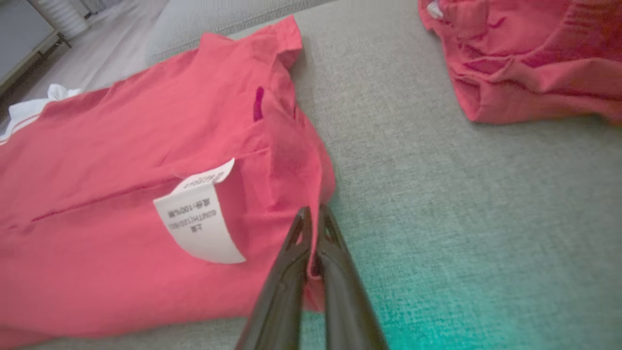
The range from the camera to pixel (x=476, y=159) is 11.0 centimetres.
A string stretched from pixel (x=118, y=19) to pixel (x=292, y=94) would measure 317.3 centimetres.
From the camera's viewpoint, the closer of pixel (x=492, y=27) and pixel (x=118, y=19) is pixel (x=492, y=27).
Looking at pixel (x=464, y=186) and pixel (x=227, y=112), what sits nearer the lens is pixel (x=464, y=186).
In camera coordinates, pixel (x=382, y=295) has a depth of 9.1 centimetres.
